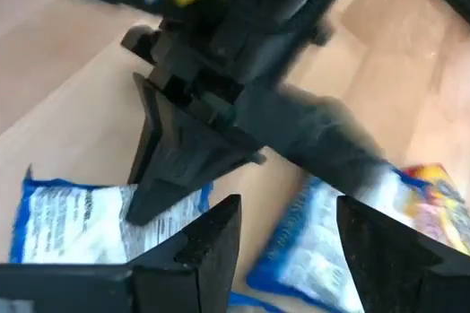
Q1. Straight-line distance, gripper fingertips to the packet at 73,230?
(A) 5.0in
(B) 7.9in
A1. (A) 5.0in

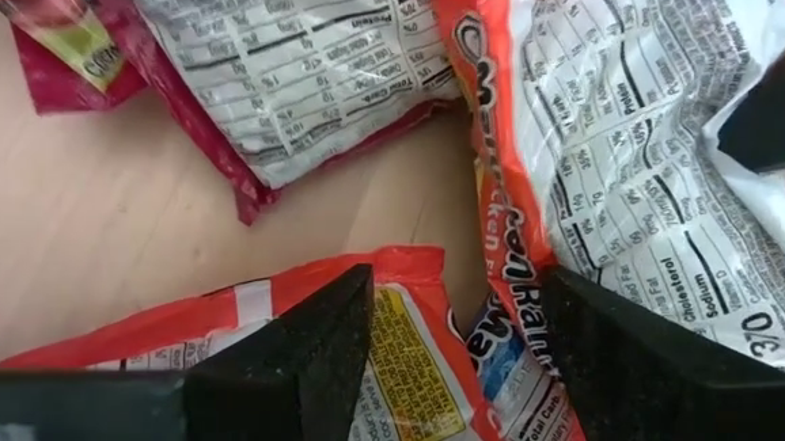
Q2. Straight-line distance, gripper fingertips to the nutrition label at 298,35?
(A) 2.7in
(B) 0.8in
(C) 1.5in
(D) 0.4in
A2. (A) 2.7in

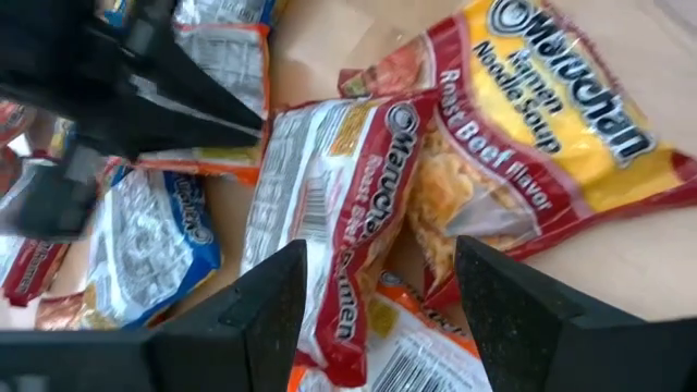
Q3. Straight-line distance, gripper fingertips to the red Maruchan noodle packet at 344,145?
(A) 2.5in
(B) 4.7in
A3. (A) 2.5in

